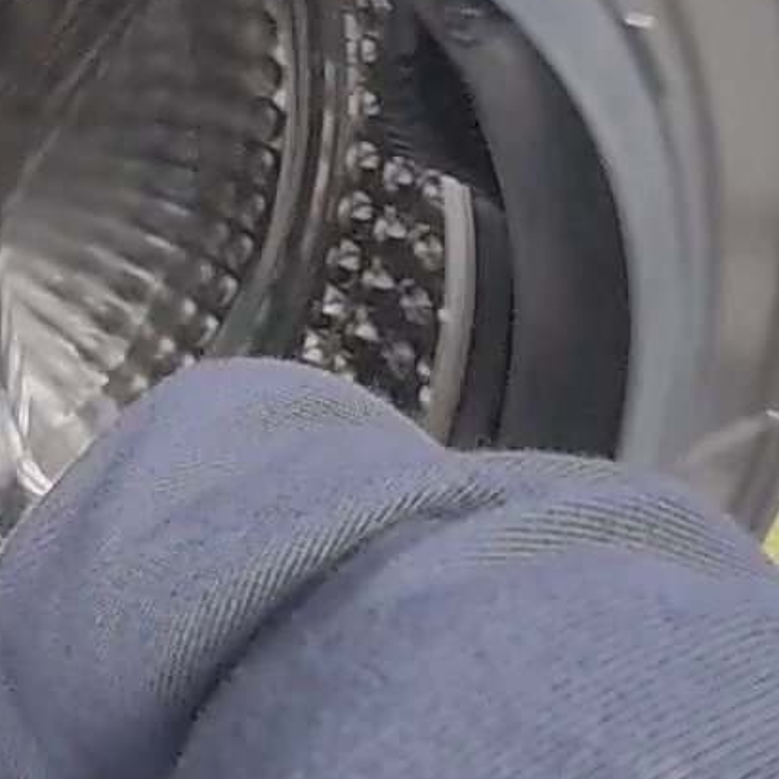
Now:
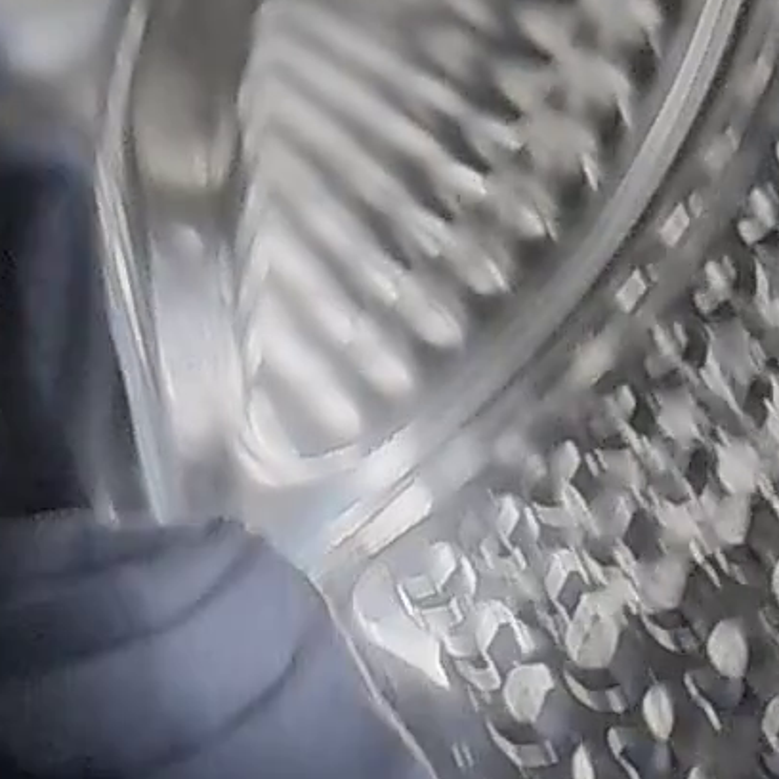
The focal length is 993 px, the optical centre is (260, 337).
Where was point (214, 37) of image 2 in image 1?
out of view
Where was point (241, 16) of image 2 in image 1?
out of view
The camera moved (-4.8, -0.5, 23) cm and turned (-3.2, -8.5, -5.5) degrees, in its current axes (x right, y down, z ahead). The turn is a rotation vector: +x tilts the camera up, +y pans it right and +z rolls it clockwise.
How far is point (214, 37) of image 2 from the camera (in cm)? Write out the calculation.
In image 1: out of view, so can't triangulate
Depth by eye: about 21.1 cm
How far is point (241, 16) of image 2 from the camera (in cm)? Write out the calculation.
In image 1: out of view, so can't triangulate
Depth by eye: about 21.2 cm
